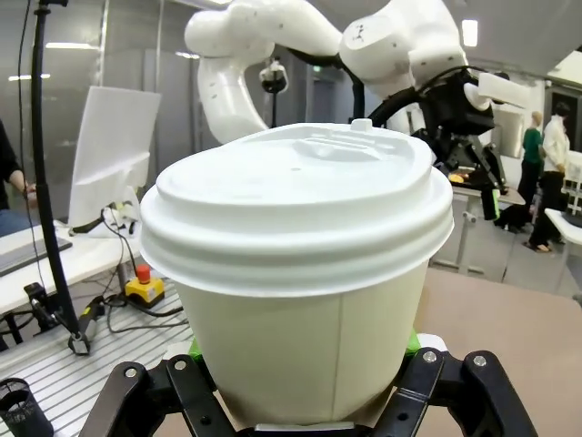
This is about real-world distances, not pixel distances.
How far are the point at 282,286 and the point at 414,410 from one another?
0.056m

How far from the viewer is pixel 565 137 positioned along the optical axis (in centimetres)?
281.4

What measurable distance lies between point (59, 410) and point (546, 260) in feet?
13.963

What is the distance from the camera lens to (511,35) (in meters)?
3.099

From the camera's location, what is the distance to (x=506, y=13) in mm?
2546

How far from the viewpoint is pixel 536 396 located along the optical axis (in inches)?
12.70

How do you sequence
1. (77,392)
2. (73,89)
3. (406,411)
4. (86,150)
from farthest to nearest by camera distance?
(73,89)
(86,150)
(77,392)
(406,411)

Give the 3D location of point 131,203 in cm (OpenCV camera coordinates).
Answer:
(-56.5, -8.0, 108.1)

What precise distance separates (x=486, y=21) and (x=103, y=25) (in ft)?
14.279

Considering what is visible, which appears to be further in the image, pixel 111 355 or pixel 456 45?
pixel 111 355

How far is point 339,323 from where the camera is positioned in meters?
0.069

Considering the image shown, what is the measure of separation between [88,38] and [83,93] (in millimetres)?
587

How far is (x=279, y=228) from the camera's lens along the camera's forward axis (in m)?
0.060

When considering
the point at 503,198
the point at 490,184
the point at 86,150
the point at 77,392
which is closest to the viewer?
the point at 490,184

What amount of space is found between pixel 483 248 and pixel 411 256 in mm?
3954

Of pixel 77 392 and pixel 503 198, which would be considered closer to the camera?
pixel 77 392

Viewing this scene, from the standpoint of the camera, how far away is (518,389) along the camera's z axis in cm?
34.7

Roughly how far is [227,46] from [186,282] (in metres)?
0.658

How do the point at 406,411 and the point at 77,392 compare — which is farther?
the point at 77,392

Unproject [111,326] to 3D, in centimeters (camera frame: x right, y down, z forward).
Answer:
(-43.5, 24.3, 69.7)

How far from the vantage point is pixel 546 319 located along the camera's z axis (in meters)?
0.502

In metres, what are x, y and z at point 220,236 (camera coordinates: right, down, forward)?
(-0.013, 0.002, 0.062)

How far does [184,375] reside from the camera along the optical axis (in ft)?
0.306
